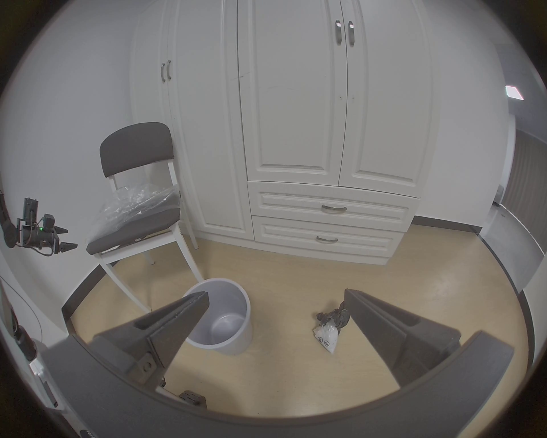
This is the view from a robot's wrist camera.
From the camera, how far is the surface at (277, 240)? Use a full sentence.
Relative to the camera, the surface at (277, 240) sits at a depth of 82.1 cm.
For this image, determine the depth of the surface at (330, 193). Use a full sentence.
The distance from the camera to the surface at (330, 193) is 59.5 cm.
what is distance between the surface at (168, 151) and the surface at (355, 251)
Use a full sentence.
The direct distance between the surface at (168, 151) and the surface at (355, 251) works out to 107.8 cm.
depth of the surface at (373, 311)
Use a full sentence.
The distance from the camera to the surface at (373, 311) is 6.0 cm.
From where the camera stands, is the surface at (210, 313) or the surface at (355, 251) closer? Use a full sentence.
Between the surface at (355, 251) and the surface at (210, 313), the nearer to the camera turns out to be the surface at (210, 313).
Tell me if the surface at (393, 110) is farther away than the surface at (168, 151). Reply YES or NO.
NO
